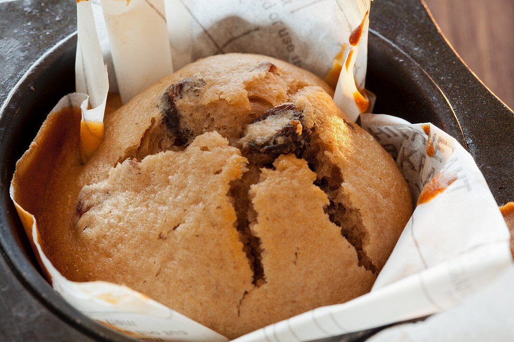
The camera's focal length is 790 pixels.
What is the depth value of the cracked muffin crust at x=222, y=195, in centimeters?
Depth: 13.7 cm.
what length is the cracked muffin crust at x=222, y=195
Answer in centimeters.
Best guess, 7.2 cm.
